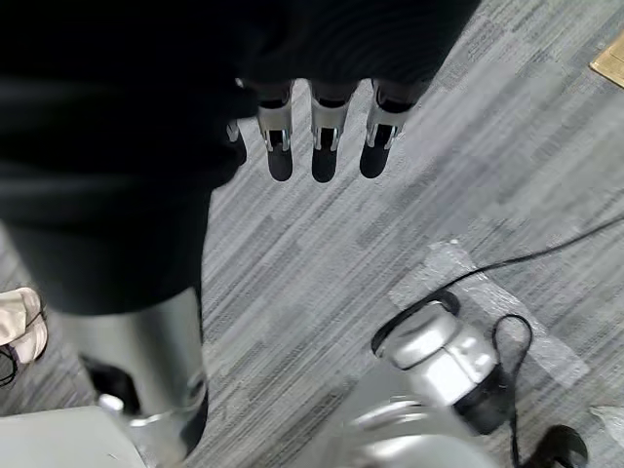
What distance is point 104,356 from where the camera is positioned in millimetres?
62

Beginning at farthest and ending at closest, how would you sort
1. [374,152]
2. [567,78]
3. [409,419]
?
[567,78] > [409,419] > [374,152]

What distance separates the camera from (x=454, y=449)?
0.673ft

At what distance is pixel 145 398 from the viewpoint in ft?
0.219

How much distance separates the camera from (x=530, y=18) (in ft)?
1.873

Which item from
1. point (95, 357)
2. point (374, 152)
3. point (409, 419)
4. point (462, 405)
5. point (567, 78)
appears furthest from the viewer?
point (567, 78)

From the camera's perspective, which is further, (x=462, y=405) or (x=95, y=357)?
(x=462, y=405)

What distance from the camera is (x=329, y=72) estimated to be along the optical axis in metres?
0.063

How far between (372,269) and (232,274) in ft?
1.144

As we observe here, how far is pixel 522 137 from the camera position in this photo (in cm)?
56.0

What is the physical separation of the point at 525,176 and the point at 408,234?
0.766 ft

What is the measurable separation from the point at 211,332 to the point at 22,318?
61.2cm

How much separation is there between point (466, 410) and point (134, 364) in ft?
1.109

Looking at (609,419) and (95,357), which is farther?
(609,419)

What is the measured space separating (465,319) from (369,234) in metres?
0.246

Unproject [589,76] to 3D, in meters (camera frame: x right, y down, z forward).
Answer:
(0.528, -0.313, 0.531)

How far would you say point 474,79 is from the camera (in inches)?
23.54

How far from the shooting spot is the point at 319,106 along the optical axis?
0.447 ft

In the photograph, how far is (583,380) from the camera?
1.620ft

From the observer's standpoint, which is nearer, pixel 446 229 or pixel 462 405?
pixel 462 405

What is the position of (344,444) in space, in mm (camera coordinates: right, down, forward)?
(31, 151, 224)

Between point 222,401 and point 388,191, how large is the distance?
2.065 feet

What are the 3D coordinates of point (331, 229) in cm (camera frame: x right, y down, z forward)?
(6.1, -3.6, 66.6)
